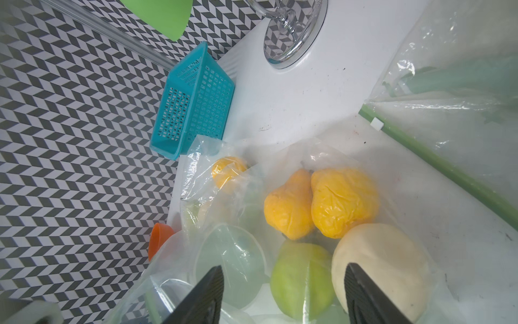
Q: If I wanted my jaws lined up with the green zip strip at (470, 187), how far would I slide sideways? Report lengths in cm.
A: Right by 16.2 centimetres.
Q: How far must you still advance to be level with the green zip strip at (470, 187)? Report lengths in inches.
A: ~2.6 inches.
